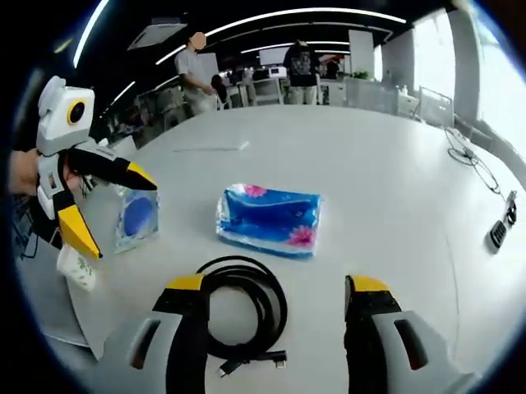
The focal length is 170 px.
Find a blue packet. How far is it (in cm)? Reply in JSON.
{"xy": [269, 221], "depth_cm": 22.6}
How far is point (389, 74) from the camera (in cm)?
295.3
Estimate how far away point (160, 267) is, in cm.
19.4
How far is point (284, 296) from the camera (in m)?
0.152
